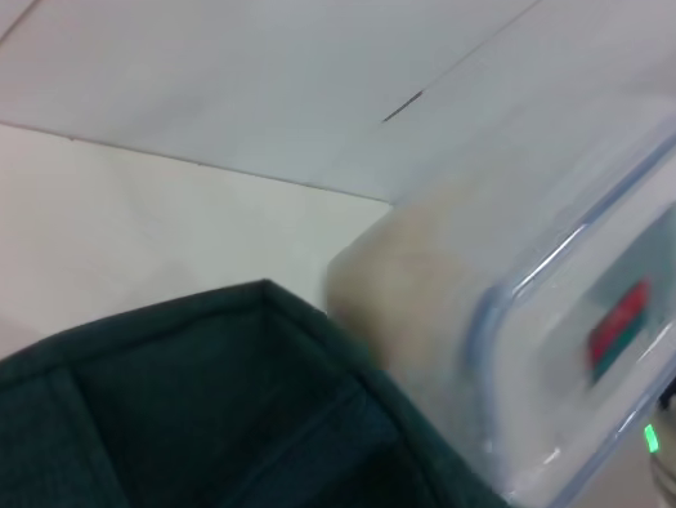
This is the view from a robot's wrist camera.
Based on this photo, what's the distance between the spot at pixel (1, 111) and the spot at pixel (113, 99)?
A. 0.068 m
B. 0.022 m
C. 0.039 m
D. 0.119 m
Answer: A. 0.068 m
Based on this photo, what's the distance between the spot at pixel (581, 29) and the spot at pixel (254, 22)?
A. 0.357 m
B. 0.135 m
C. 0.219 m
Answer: A. 0.357 m
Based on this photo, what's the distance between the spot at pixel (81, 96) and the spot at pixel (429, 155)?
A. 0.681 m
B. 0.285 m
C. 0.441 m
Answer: C. 0.441 m
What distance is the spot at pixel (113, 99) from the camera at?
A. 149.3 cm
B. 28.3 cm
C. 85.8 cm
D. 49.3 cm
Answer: D. 49.3 cm
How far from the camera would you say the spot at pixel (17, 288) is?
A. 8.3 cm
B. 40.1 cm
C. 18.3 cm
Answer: B. 40.1 cm
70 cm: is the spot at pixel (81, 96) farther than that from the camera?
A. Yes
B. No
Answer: B. No
